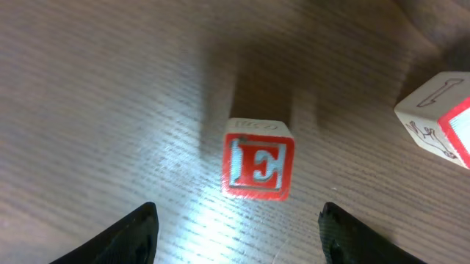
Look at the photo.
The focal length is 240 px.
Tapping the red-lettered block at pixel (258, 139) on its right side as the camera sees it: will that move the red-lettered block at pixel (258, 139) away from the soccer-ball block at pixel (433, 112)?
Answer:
Yes
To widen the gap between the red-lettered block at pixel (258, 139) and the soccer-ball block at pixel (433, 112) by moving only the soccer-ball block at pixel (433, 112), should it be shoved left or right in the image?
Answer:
Right
